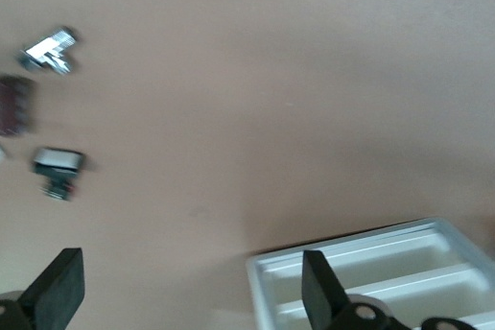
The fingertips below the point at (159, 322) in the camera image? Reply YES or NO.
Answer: NO
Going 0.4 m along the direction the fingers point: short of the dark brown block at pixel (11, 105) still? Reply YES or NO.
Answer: NO
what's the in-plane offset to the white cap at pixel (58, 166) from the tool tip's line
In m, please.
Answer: Left: 0.165 m, up: 0.000 m
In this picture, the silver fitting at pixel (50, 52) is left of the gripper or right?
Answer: Left
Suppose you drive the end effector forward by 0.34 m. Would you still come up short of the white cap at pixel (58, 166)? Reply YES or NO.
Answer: NO
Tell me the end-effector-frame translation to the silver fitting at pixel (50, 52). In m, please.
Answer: Left: 0.155 m, up: 0.121 m, forward: 0.216 m
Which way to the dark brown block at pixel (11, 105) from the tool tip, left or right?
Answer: Left
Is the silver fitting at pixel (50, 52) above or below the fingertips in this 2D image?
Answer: Above
